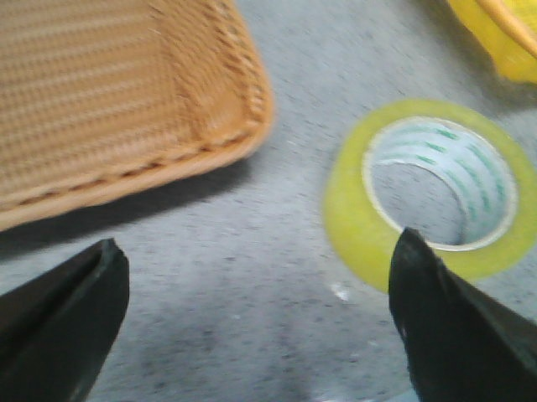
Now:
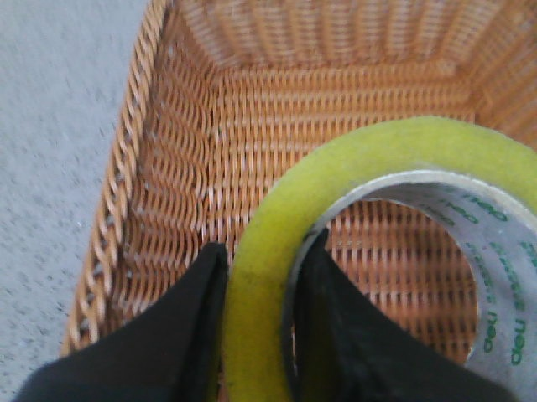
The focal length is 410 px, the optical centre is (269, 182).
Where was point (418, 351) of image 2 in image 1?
on the gripper
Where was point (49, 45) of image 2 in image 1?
out of view
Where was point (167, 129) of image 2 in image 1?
out of view
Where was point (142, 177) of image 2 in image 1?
out of view
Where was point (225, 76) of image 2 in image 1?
out of view
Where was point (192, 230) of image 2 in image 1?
out of view
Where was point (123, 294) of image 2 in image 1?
out of view
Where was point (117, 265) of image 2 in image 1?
out of view
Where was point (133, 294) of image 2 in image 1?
out of view
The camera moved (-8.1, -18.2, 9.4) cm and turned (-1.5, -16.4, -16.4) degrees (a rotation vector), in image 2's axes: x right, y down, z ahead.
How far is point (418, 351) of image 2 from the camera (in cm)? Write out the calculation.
Same point in image 1: it moves with the camera, so can't triangulate
Depth by eye ≈ 7.2 cm
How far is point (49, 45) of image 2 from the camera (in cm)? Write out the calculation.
Same point in image 1: out of view, so can't triangulate
Depth by eye ≈ 33.5 cm
